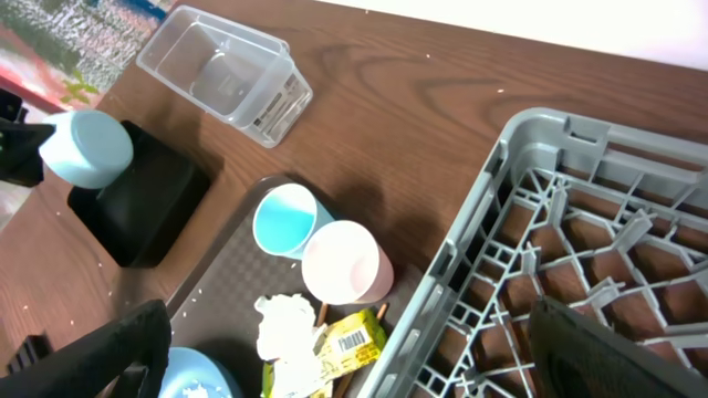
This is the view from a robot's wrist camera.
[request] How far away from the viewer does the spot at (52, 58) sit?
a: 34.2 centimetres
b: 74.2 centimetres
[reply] b
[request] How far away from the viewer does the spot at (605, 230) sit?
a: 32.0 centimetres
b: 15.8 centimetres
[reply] a
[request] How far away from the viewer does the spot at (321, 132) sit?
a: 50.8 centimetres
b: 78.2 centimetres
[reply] a
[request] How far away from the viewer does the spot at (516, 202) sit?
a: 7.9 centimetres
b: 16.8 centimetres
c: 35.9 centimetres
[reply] c
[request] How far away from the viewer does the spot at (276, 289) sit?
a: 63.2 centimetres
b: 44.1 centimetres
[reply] b
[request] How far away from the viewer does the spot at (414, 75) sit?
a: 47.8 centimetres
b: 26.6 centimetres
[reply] a
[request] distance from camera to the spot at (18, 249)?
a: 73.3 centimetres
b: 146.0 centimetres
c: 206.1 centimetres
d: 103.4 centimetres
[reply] a
